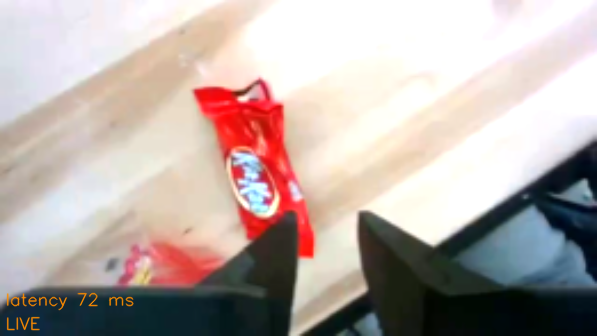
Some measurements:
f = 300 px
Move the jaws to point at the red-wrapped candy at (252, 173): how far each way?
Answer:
1.3 inches to the left and 0.3 inches up
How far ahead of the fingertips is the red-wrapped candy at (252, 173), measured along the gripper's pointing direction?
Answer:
1.3 inches
